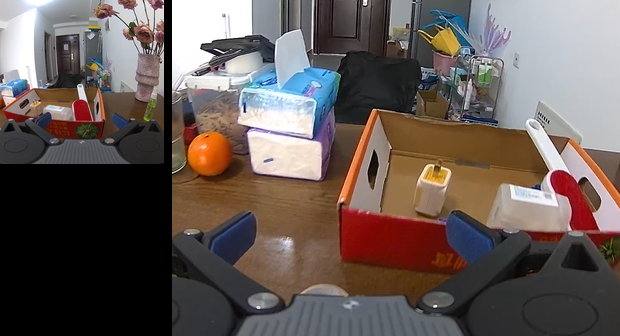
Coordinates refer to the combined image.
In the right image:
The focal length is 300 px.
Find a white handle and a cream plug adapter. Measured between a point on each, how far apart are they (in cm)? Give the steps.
White handle: at (547, 147), depth: about 34.9 cm
Cream plug adapter: at (432, 190), depth: about 30.5 cm
Gap across the image: about 18.9 cm
Depth gap = 34.9 - 30.5 = 4.4 cm
Distance = sqrt(gap across the image^2 + depth gap^2) = sqrt(18.9^2 + 4.4^2) = 19.4 cm
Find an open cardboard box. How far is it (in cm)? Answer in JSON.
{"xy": [434, 243], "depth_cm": 23.5}
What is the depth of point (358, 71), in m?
1.666
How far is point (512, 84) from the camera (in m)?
1.638
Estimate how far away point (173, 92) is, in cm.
37.5
